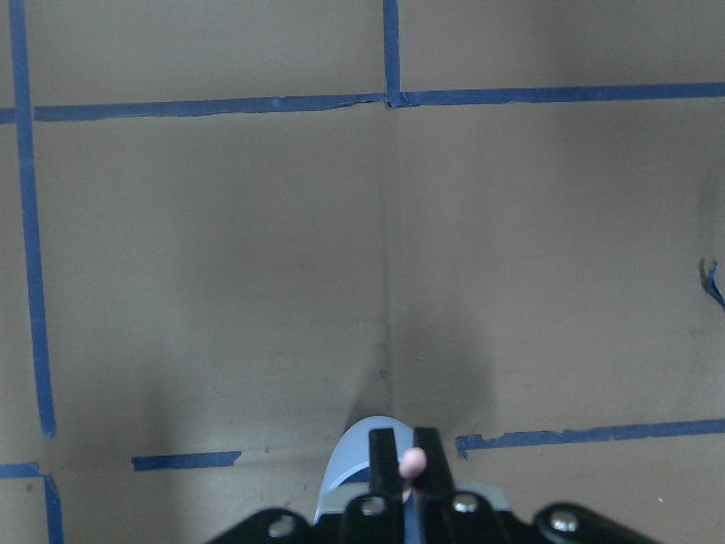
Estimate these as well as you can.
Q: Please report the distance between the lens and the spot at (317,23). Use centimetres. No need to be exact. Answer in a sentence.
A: The spot at (317,23) sits about 35 centimeters away.
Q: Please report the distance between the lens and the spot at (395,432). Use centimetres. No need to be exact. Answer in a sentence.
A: The spot at (395,432) sits about 32 centimeters away.
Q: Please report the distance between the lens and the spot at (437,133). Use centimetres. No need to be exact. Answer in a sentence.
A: The spot at (437,133) sits about 35 centimeters away.
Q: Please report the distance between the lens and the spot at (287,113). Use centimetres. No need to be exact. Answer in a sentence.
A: The spot at (287,113) sits about 35 centimeters away.
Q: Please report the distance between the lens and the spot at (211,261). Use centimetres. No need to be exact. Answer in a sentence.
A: The spot at (211,261) sits about 35 centimeters away.
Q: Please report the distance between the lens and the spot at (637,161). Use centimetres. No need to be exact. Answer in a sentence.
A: The spot at (637,161) sits about 36 centimeters away.
